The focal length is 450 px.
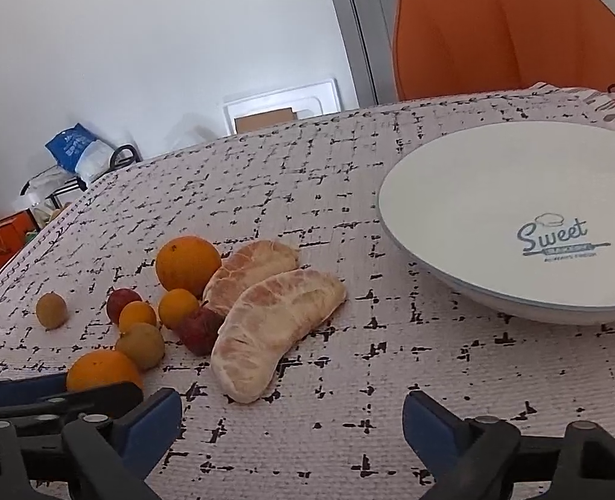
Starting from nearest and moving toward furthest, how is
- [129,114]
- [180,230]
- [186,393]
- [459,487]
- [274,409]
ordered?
[459,487], [274,409], [186,393], [180,230], [129,114]

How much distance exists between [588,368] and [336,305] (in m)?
0.130

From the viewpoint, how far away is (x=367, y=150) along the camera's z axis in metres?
0.406

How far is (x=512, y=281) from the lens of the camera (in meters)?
0.213

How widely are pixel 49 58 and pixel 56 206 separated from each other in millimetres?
735

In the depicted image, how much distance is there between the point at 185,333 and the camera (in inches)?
9.03

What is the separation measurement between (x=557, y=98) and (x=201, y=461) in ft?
1.562

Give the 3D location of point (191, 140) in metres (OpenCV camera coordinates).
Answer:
(-0.448, -0.433, 1.688)

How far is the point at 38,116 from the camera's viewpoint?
1870 mm

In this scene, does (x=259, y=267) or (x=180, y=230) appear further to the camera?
(x=180, y=230)

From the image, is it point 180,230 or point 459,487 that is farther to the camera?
point 180,230

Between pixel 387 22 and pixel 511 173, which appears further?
pixel 387 22

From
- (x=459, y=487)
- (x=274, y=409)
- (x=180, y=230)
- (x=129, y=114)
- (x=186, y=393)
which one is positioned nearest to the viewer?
(x=459, y=487)

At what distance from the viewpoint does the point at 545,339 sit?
7.17 inches

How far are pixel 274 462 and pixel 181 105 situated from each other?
1.847 meters

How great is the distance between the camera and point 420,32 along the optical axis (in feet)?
2.141

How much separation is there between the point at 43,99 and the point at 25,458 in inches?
89.19

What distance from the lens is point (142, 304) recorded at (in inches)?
10.17

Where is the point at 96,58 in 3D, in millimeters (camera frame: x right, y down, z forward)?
(-913, -861, 1702)

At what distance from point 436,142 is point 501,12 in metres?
0.578

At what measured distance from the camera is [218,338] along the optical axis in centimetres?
21.5

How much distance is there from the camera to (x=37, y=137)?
6.347 feet

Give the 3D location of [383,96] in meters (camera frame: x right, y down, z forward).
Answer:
(0.294, -0.595, 1.654)
